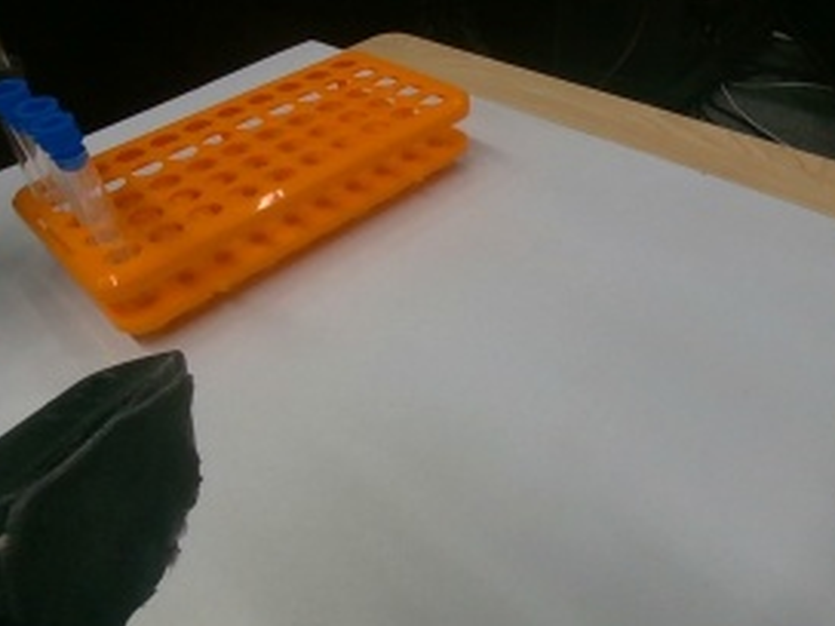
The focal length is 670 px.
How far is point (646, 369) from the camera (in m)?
0.301
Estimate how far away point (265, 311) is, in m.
0.350
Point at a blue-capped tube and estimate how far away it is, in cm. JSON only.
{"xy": [56, 133], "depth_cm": 26.5}
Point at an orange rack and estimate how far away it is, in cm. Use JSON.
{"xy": [250, 179], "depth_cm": 35.6}
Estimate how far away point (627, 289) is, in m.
0.340
